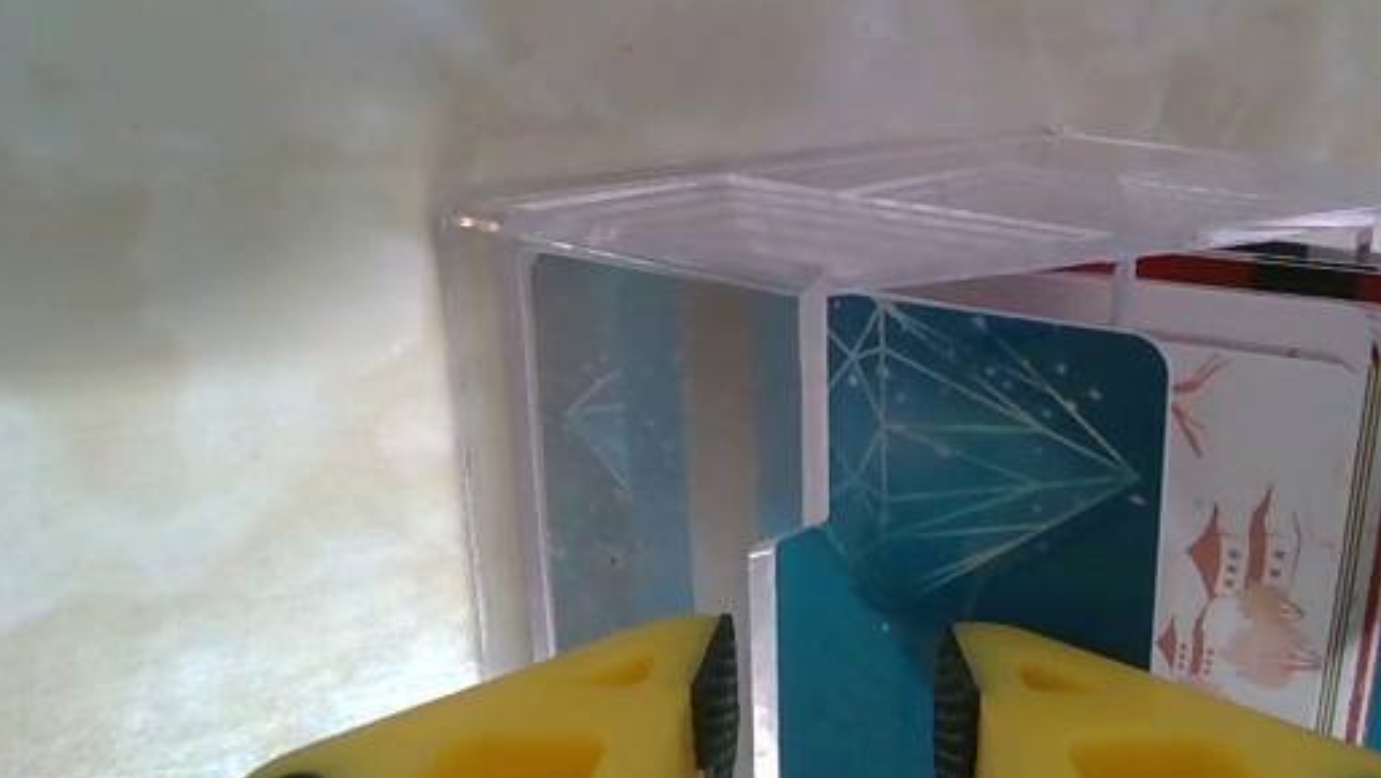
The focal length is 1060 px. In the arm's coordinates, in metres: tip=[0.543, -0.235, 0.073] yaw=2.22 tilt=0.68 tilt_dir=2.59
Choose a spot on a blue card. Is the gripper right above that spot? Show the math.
Blue card: at (970, 504)
Where the gripper would land: (813, 650)
Offset right in the image ≈ 0.009 m
Offset up in the image ≈ 0.016 m
Image right, in the arm's axes = (cos(yaw), sin(yaw)) = (cos(2.22), sin(2.22)) = (-0.605, 0.797)
Image up, in the arm's axes = (-sin(yaw), cos(yaw)) = (-0.797, -0.605)
Move = offset right × image right + offset up × image up = 0.009 × (-0.605, 0.797) + 0.016 × (-0.797, -0.605) = (-0.018, -0.003) m
New position = tip + move = (0.543, -0.235) + (-0.018, -0.003) = (0.525, -0.238) m
Distance to move = √((-0.018)² + (-0.003)²) = 0.018 m
Lined up (within 0.02 m)? 0.018 < 0.02, so yes
